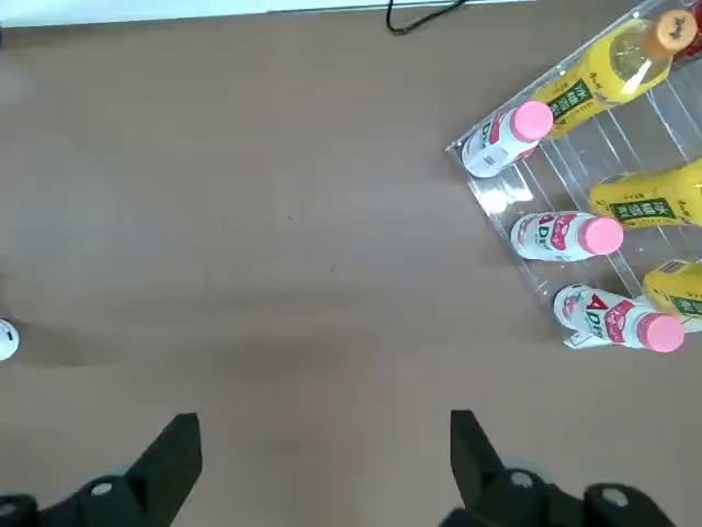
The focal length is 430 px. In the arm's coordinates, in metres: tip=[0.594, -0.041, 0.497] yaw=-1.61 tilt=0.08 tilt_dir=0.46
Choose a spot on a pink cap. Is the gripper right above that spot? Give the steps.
Pink cap: pixel (532, 120)
Spot straight below the gripper: (360, 287)
Gap right in the picture ≈ 0.178 m
Gap up in the picture ≈ 0.185 m
Picture right, in the arm's axes = (cos(yaw), sin(yaw)) = (cos(-1.61), sin(-1.61)) = (-0.039, -0.999)
Picture up, in the arm's axes = (-sin(yaw), cos(yaw)) = (0.999, -0.039)
Move = gap right × picture right + gap up × picture up = 0.178 × (-0.039, -0.999) + 0.185 × (0.999, -0.039) = (0.178, -0.185) m
Target = tip + move = (0.594, -0.041) + (0.178, -0.185) = (0.772, -0.226) m
Length of the move = √(0.178² + (-0.185)²) = 0.257 m
Lined up (within 0.02 m)? 0.257 ≥ 0.02, so no
